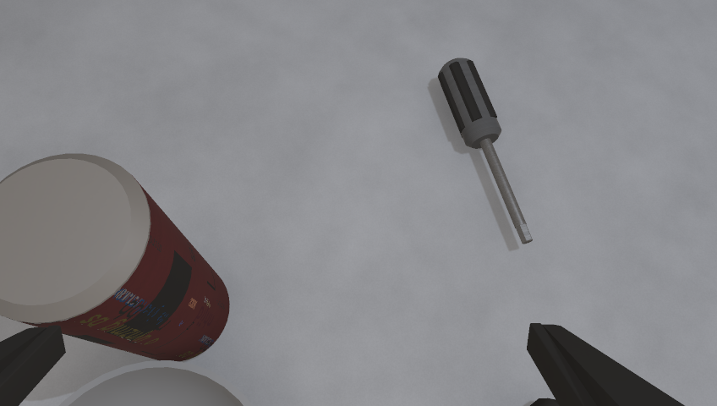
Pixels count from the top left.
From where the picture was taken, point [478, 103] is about 299 mm away.
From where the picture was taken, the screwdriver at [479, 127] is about 294 mm away.
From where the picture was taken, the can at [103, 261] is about 141 mm away.
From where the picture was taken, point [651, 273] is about 289 mm away.
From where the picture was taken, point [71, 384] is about 252 mm away.
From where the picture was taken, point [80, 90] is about 318 mm away.
